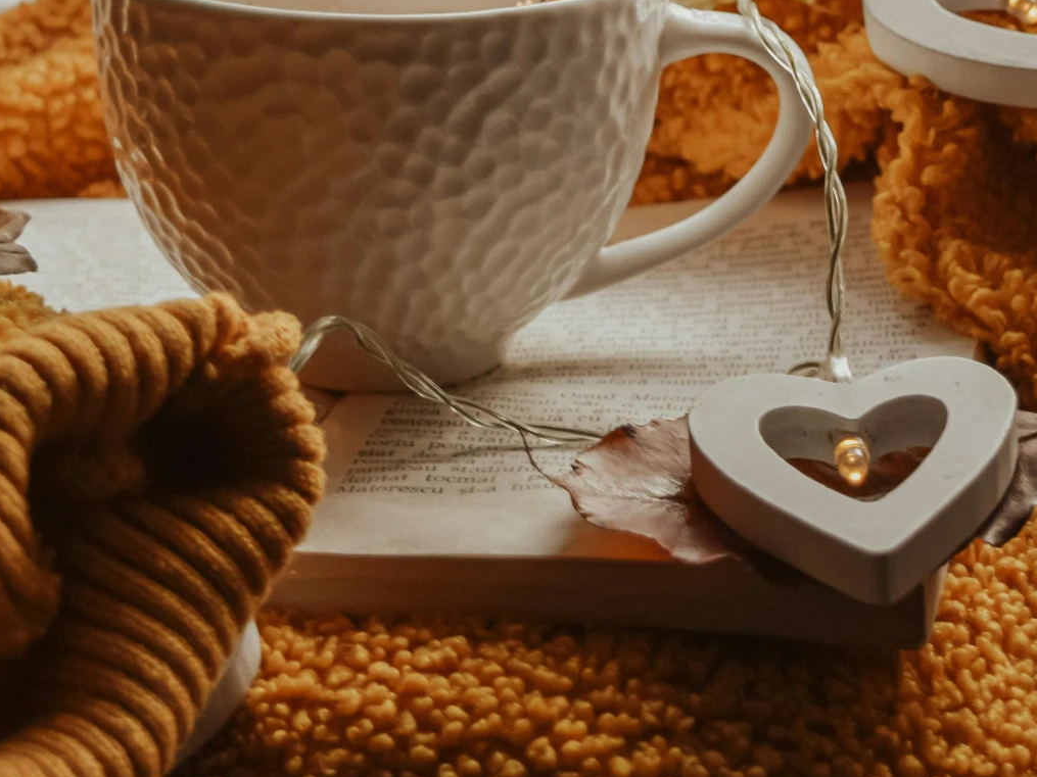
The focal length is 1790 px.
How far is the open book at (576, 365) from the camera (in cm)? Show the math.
Opposite edges: (59, 306), (913, 306)
True size ≈ 23.9 cm
Size in pixels = 913 − 59 = 854 px
Distance = focal length × true size ÷ size in pixels = 1790 × 23.9 ÷ 854 = 50.1 cm
